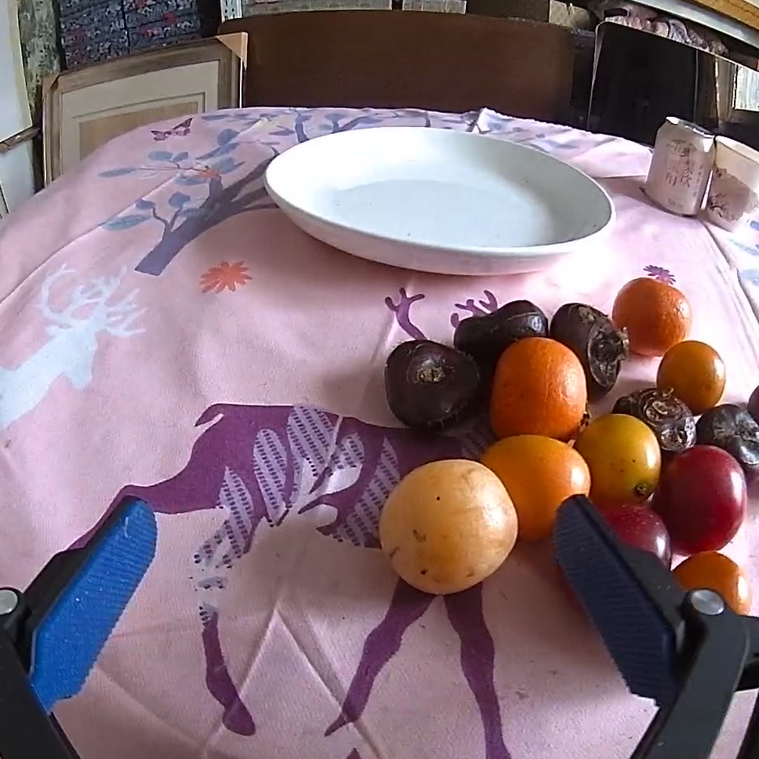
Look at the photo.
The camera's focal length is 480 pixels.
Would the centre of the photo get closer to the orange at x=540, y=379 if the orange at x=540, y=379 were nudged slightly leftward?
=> yes
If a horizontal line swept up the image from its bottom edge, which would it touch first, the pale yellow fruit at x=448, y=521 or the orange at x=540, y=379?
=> the pale yellow fruit
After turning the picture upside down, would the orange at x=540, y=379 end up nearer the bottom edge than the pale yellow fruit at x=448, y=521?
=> yes
